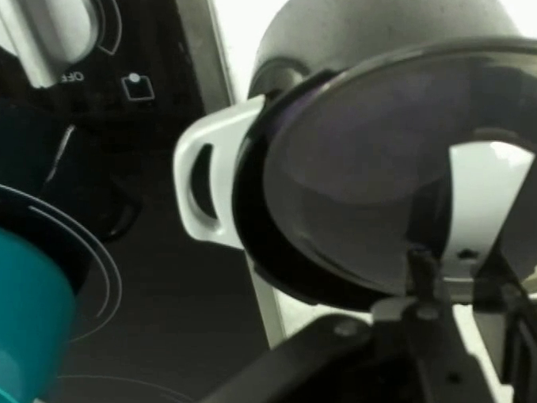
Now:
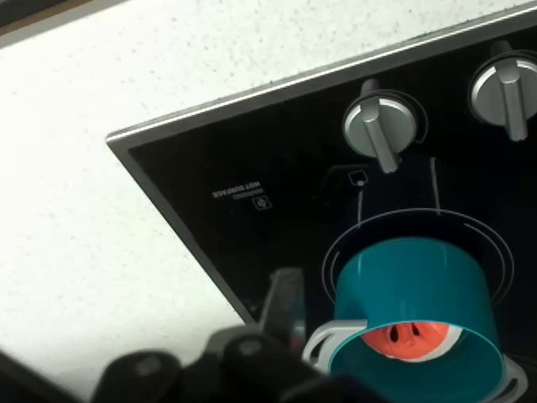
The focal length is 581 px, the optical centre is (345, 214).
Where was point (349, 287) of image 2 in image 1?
out of view
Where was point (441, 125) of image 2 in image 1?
out of view
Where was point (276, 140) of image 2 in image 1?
out of view
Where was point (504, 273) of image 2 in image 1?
[108, 282]
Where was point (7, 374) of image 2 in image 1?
out of view
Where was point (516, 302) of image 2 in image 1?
[133, 321]
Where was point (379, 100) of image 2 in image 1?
out of view
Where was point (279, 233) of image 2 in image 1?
out of view
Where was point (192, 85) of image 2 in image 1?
out of view
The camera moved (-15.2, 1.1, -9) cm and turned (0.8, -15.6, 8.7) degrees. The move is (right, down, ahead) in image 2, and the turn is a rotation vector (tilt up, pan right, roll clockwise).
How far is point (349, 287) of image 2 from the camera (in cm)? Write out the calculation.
Match in image 1: out of view, so can't triangulate
Depth ≈ 39.4 cm
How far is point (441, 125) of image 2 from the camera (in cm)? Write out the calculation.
Match in image 1: out of view, so can't triangulate
Depth ≈ 34.6 cm
